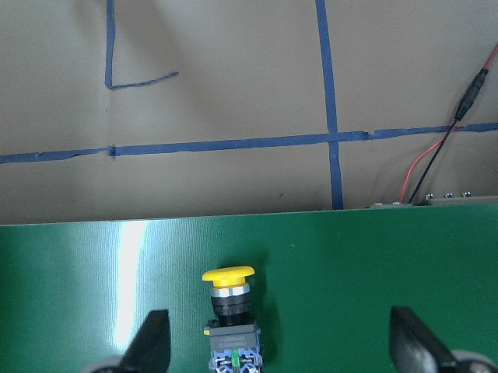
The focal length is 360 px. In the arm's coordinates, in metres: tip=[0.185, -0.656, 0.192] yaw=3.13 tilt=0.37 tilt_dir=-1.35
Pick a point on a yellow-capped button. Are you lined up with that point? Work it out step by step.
Yellow-capped button: pixel (232, 276)
Going straight down, the gripper lands at: (282, 300)
Offset right in the picture ≈ -0.036 m
Offset up in the picture ≈ 0.019 m
Picture right, in the arm's axes = (cos(yaw), sin(yaw)) = (cos(3.13), sin(3.13)) = (-1.000, 0.012)
Picture up, in the arm's axes = (-sin(yaw), cos(yaw)) = (-0.012, -1.000)
Move = offset right × picture right + offset up × picture up = -0.036 × (-1.000, 0.012) + 0.019 × (-0.012, -1.000) = (0.036, -0.019) m
New position = tip + move = (0.185, -0.656) + (0.036, -0.019) = (0.221, -0.675) m
Distance to move = √(0.036² + (-0.019)²) = 0.041 m
Lined up (within 0.02 m)? 0.041 ≥ 0.02, so no
